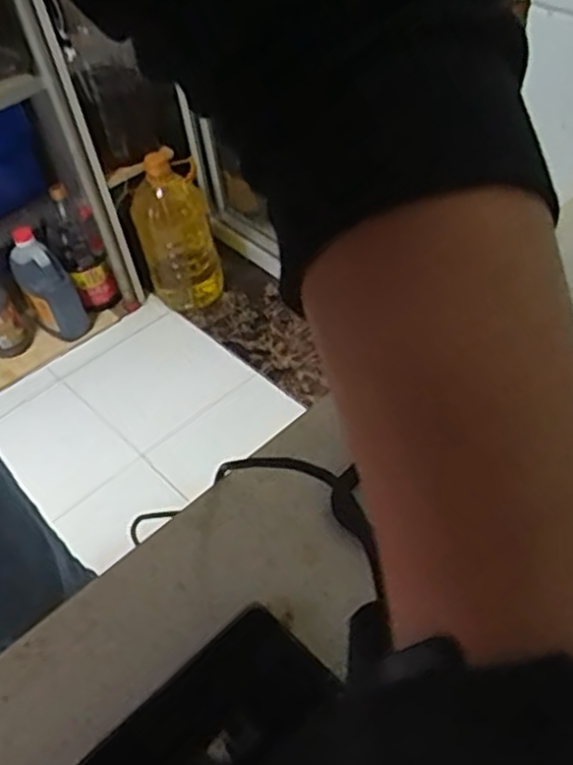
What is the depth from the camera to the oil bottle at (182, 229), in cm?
156.0
